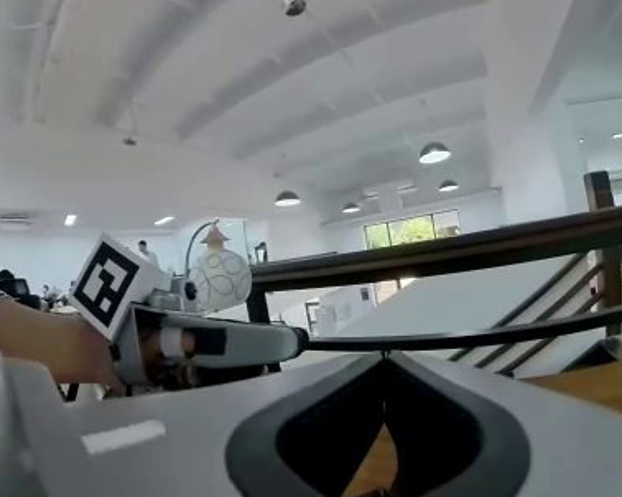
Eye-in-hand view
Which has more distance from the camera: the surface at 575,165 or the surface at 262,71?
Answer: surface at 262,71
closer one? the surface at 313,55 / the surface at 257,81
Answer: surface at 313,55
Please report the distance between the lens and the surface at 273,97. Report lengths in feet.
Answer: 13.1
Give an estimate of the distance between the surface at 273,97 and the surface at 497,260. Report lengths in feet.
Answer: 14.9
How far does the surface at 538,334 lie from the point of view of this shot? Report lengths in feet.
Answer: 1.2
